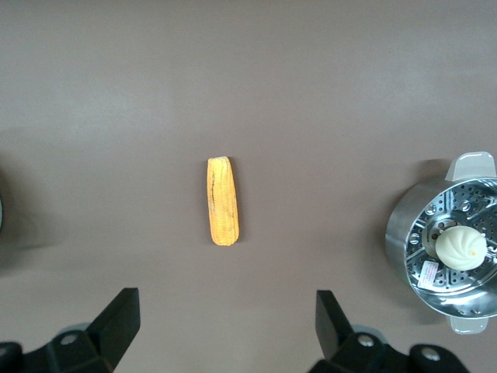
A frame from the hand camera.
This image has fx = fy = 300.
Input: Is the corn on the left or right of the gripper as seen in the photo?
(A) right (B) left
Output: (B)
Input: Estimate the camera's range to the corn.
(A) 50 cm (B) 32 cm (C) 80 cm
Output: (A)
